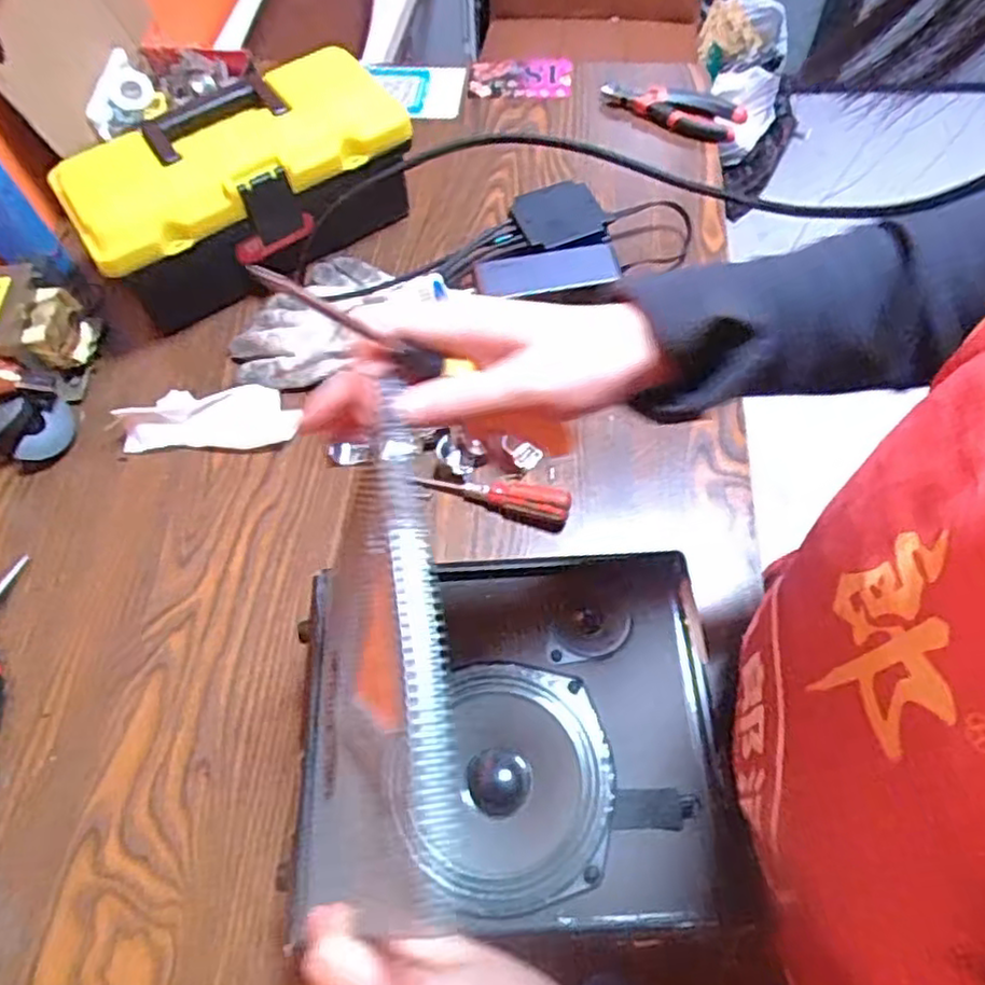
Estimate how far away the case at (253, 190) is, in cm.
67.6
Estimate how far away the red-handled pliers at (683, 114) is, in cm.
81.4
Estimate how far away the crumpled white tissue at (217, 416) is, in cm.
62.2
